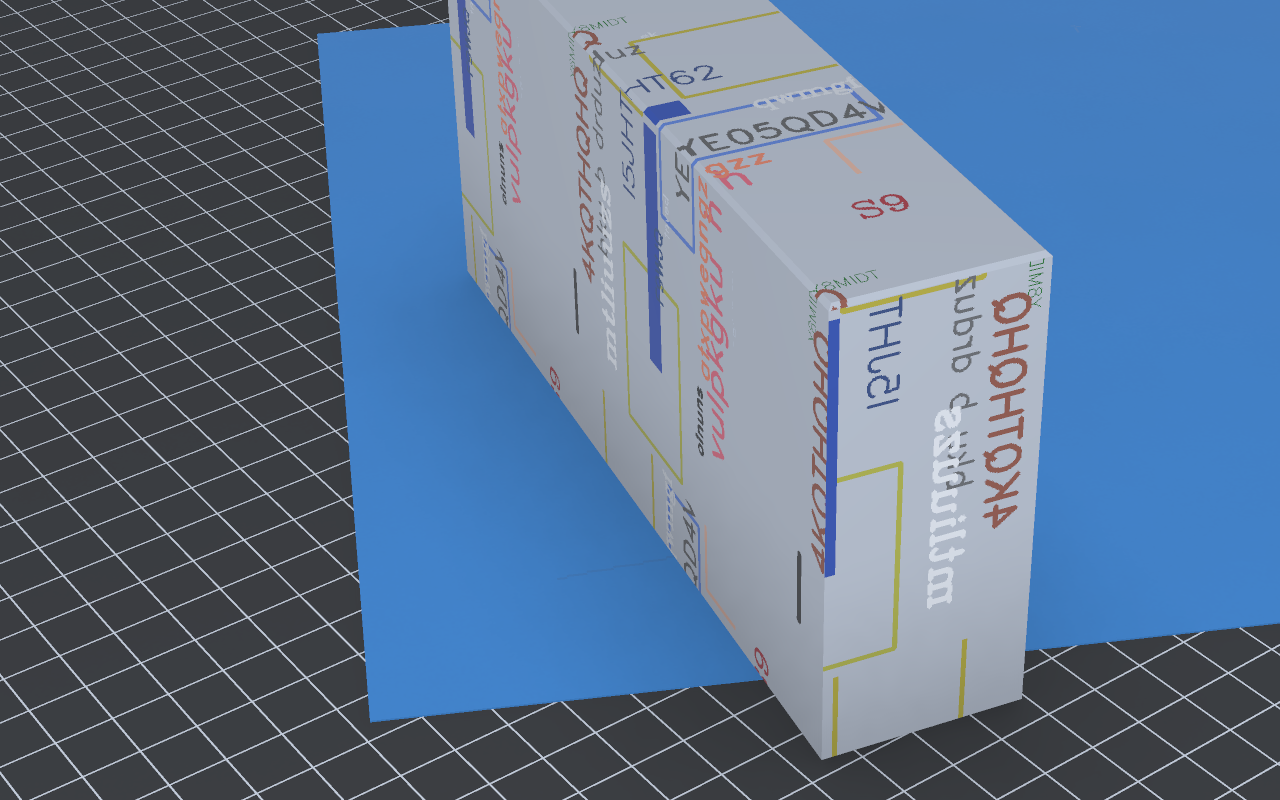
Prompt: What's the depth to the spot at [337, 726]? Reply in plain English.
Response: From the lens, the spot at [337, 726] is about 0.425 m away.

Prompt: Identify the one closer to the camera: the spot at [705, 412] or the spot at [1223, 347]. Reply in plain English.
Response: Between the spot at [1223, 347] and the spot at [705, 412], the nearer to the camera turns out to be the spot at [705, 412].

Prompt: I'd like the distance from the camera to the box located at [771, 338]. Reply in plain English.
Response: In this image, the depth of the box located at [771, 338] is roughly 0.390 m.

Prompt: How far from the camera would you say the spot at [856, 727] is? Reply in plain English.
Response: Along the camera's viewing axis, the spot at [856, 727] is 0.413 m out.

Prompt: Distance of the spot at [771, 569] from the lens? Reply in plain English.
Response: The spot at [771, 569] is at a depth of 0.414 m.

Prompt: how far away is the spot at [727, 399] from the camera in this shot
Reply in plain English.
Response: The distance between the lens and the spot at [727, 399] is 0.415 m.

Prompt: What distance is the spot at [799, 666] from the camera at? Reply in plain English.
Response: The spot at [799, 666] appears at a camera distance of 0.413 m.

